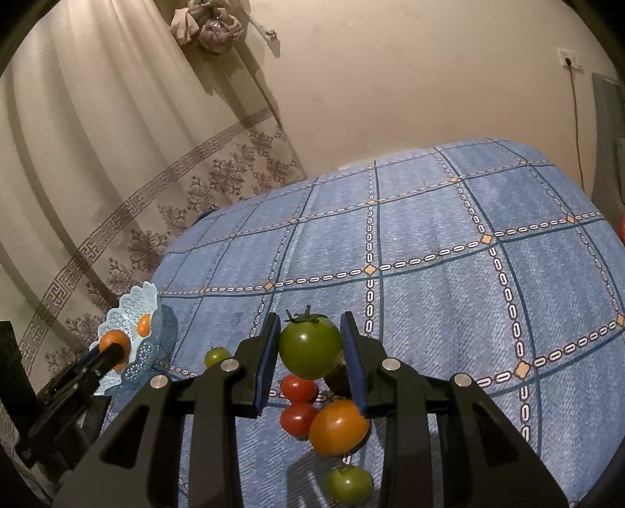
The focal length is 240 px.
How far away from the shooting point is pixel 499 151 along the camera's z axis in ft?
0.903

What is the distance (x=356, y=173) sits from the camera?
426mm

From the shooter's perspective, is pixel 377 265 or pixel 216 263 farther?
pixel 216 263

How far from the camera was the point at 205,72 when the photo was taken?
0.707 meters

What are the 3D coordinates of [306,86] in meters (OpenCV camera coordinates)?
(-0.015, -0.737, 0.842)

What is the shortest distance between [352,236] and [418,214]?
0.287 feet

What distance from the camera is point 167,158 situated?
1.873 feet

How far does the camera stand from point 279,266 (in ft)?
1.028

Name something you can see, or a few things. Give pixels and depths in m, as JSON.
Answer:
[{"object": "green tomato", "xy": [309, 346], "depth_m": 0.107}]

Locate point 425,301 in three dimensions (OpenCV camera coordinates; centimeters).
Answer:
(10.0, 3.7, 18.9)

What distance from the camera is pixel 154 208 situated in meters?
0.518

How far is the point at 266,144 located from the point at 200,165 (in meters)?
0.456

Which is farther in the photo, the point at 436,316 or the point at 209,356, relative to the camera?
the point at 209,356

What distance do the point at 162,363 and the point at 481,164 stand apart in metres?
0.544

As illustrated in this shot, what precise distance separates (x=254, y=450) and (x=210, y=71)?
1180 millimetres

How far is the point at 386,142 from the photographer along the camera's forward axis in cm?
92.2

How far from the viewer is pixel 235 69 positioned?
30.85 inches

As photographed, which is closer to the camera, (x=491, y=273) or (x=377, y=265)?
(x=491, y=273)
